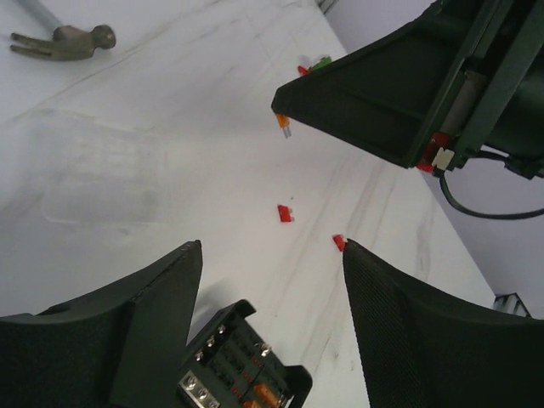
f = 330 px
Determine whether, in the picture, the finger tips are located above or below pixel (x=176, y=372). above
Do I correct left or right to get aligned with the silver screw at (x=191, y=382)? left
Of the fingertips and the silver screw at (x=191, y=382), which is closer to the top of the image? the fingertips
